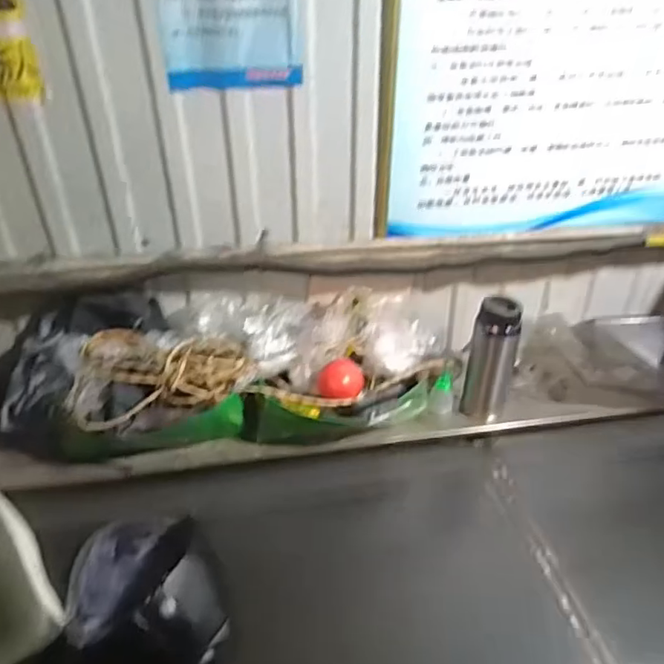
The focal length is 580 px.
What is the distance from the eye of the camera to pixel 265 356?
40.15 inches

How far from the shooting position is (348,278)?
106.1 cm

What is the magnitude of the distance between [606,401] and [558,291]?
0.24m

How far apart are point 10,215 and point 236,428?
1.635 feet

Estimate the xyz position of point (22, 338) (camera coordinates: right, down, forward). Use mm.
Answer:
(-549, 11, 1030)

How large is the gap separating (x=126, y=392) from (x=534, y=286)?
0.79 meters

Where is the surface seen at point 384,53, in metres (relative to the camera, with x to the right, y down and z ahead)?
(0.077, -0.413, 0.858)

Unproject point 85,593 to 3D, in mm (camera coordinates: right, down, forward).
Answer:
(-337, 358, 795)

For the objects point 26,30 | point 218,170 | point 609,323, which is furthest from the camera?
point 609,323

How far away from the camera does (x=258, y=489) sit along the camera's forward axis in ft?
3.44

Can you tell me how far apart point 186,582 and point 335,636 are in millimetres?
371

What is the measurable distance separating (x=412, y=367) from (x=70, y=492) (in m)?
0.64

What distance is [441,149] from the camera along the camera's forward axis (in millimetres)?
960

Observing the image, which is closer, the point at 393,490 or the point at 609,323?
the point at 393,490

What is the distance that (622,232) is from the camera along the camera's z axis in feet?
3.50

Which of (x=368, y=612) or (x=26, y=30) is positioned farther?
(x=368, y=612)

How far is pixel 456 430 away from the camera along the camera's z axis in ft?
3.54

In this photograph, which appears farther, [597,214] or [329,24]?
[597,214]

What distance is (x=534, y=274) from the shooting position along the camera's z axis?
3.665ft

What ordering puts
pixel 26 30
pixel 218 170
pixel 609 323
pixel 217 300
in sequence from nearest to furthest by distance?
1. pixel 26 30
2. pixel 218 170
3. pixel 217 300
4. pixel 609 323

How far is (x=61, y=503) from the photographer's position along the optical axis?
1.00 meters

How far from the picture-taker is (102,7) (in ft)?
2.50

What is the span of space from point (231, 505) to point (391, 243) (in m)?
0.55
